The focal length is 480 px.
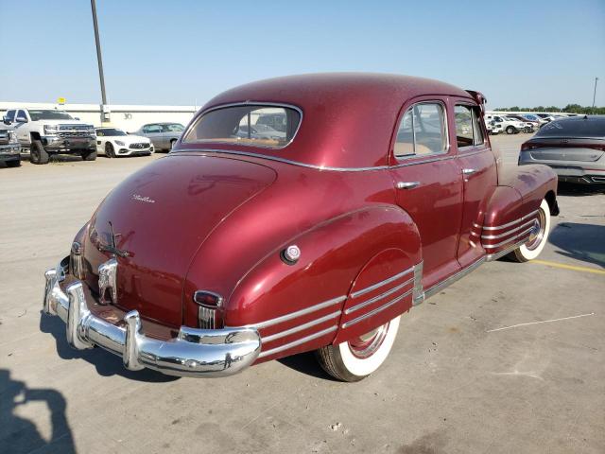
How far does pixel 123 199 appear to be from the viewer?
3.04m

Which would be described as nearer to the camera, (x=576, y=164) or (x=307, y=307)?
(x=307, y=307)

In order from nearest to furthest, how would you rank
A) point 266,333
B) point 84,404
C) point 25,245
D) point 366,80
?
1. point 266,333
2. point 84,404
3. point 366,80
4. point 25,245

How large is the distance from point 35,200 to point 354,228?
27.7 feet

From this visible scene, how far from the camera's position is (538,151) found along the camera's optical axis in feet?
28.1

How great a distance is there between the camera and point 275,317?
91.4 inches

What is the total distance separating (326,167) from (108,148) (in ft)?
60.8

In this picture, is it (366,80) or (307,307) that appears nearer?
(307,307)

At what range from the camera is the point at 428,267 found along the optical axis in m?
3.56

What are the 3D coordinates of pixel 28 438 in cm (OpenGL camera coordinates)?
(-142, -109, -251)

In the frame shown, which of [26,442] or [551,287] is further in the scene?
[551,287]

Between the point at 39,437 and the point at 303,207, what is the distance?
1.83 m

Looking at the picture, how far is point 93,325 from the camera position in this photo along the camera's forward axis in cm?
258

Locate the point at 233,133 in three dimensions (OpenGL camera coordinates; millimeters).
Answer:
(-508, 681, -3543)

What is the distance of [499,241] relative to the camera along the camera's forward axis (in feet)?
13.8

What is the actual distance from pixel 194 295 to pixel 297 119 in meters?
1.36

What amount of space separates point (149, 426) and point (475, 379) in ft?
6.42

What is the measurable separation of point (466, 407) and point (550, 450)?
1.54 ft

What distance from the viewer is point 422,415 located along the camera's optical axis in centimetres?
268

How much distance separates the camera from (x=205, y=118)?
12.3 ft

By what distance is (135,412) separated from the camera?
2.73 m

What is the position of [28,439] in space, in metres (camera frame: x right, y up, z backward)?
(-1.41, -1.10, -2.50)

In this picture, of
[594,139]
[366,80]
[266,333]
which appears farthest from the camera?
[594,139]
